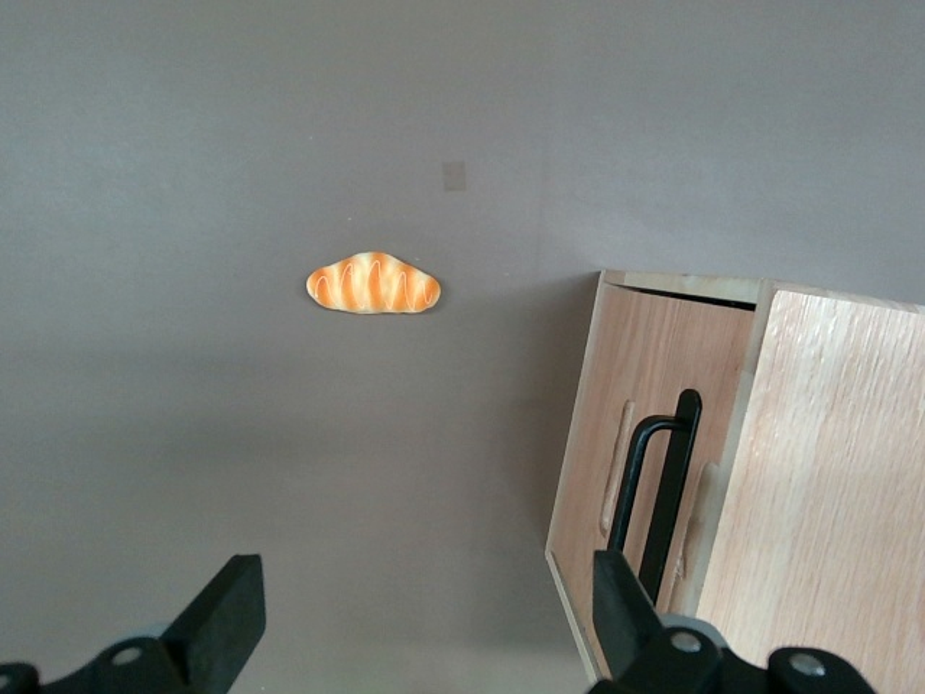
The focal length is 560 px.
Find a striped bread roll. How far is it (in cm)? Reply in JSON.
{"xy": [375, 282], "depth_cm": 56.6}
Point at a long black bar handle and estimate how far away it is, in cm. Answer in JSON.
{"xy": [662, 485], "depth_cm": 38.7}
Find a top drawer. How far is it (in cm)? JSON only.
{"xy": [636, 391], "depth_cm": 46.7}
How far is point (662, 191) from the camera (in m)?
0.60
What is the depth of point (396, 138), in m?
0.58
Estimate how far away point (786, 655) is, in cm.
9.7
